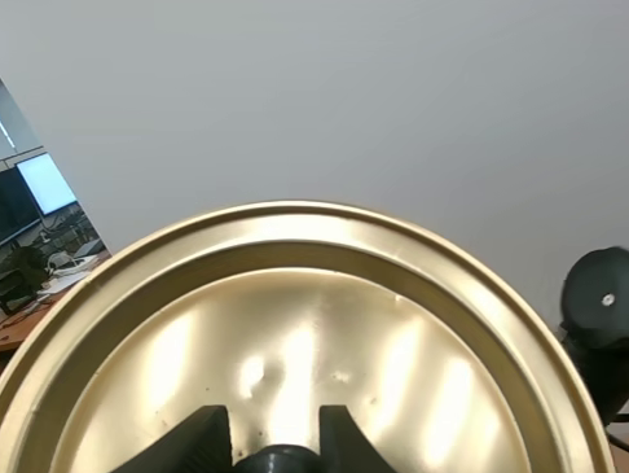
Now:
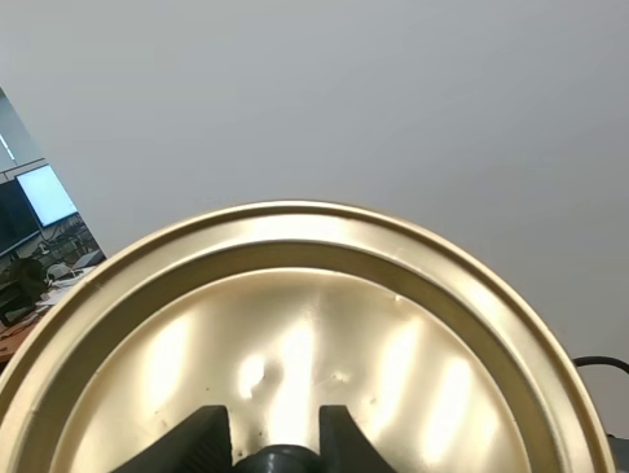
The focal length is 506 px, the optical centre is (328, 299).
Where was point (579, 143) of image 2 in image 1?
[583, 136]
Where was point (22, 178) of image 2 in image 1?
[22, 166]
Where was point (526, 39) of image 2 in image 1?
[530, 30]
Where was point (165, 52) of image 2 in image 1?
[164, 42]
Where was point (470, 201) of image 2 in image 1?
[472, 194]
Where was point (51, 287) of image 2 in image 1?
[52, 275]
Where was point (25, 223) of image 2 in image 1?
[25, 211]
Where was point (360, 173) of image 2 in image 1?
[361, 165]
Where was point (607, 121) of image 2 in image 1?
[612, 114]
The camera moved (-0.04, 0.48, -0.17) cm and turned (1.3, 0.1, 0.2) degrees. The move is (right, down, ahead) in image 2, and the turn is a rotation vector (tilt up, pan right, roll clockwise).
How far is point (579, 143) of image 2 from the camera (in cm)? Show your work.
Match in image 1: (583, 136)
Lens distortion: small
With the camera's turn undone = (583, 136) rotated by (-1.3, -0.1, -0.2) degrees = (580, 148)
Disparity in y = 148 - 143 = 5 px, too small to triangulate
Depth ≈ 47.4 cm
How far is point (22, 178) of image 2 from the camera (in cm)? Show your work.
Match in image 1: (22, 166)
Lens distortion: small
With the camera's turn undone = (22, 166) rotated by (-1.3, -0.1, -0.2) degrees = (22, 179)
Disparity in y = 179 - 178 = 1 px, too small to triangulate
Depth ≈ 333.1 cm
